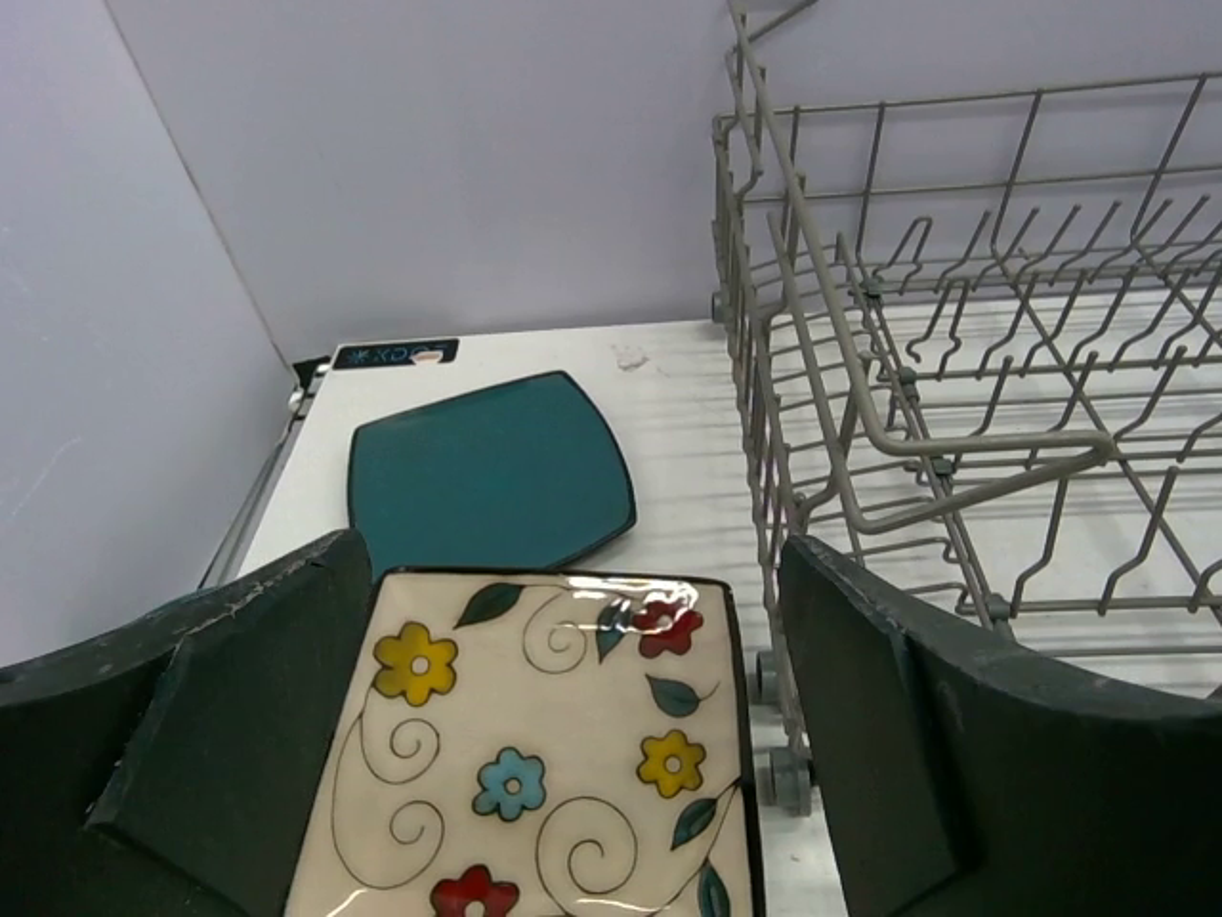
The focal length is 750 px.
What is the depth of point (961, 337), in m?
0.58
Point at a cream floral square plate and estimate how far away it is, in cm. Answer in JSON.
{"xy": [545, 746], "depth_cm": 37.6}
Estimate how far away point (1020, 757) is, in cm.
6.3
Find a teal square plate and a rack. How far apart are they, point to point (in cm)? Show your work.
Teal square plate: pixel (491, 474), depth ~ 51.5 cm
Rack: pixel (955, 363), depth ~ 55.4 cm
Offset across the image ~ 34.8 cm
Depth offset = 55.4 - 51.5 = 3.9 cm
Total distance = sqrt(offset across the image**2 + depth offset**2) = sqrt(34.8**2 + 3.9**2) = 35.0 cm
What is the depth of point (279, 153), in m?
0.55
